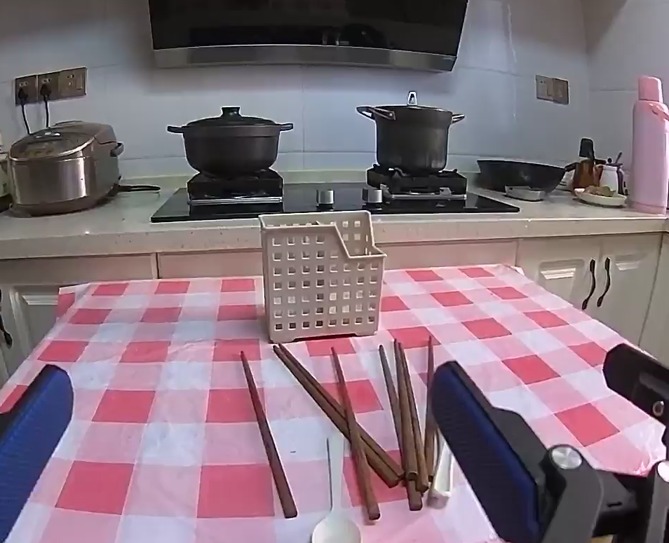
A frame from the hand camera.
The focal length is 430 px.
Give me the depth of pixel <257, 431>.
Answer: 36.6 cm.
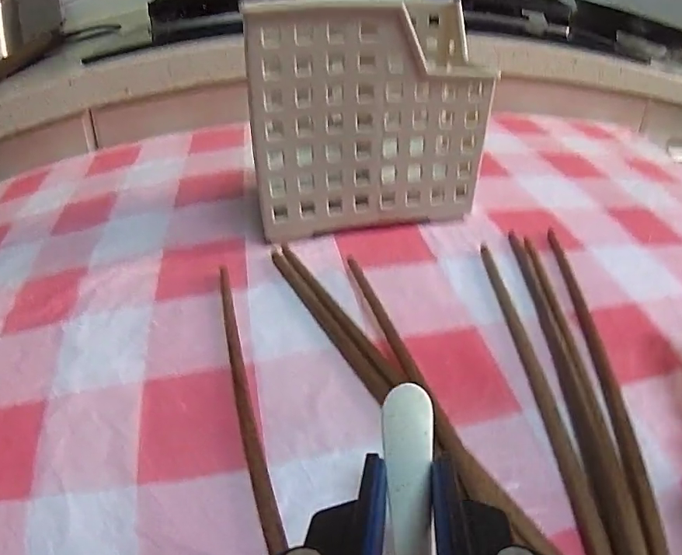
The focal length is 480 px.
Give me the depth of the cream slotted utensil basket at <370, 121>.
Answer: 26.8 cm.
